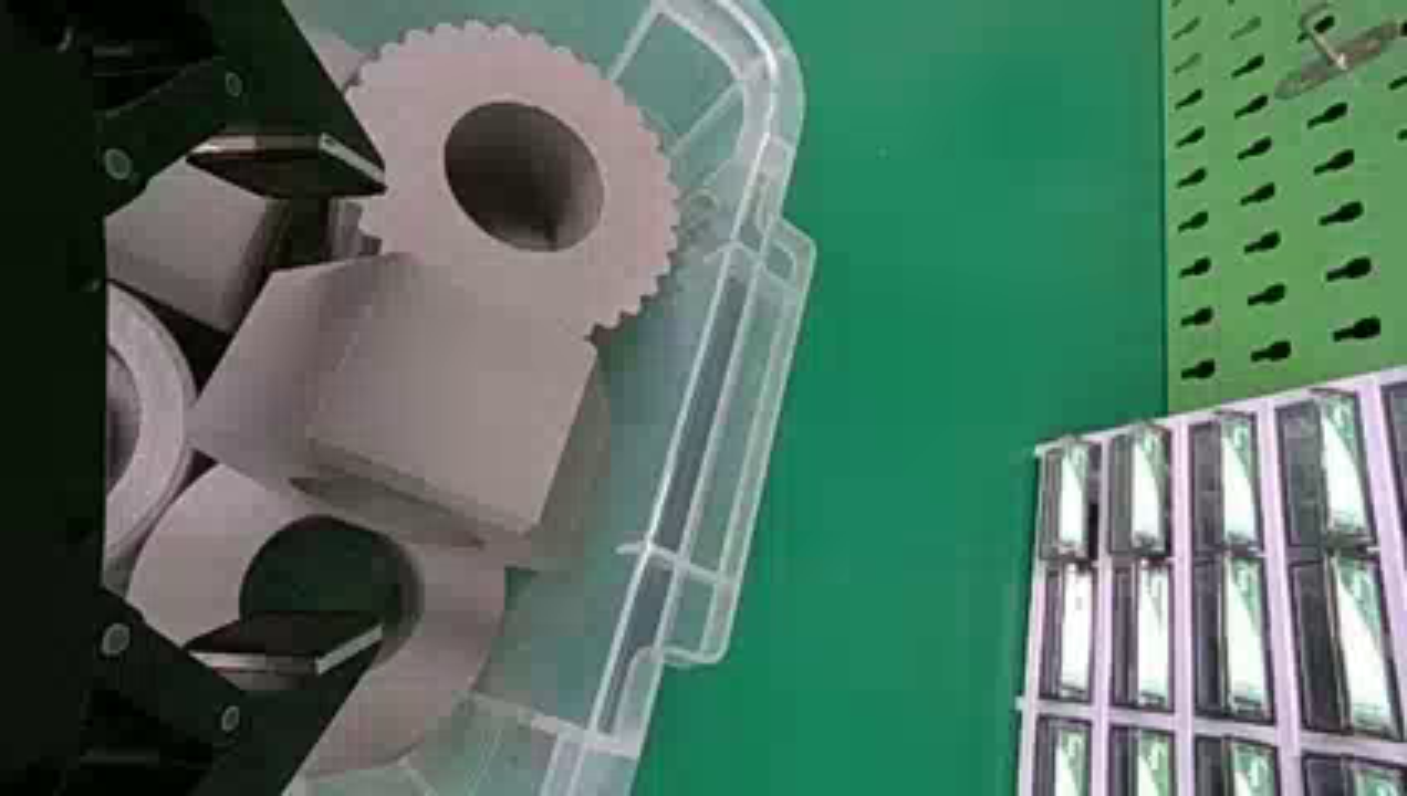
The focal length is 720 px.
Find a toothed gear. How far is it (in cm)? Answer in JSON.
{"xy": [472, 67], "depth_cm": 21.7}
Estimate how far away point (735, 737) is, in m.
0.325
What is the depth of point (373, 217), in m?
0.192
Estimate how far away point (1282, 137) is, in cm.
58.3
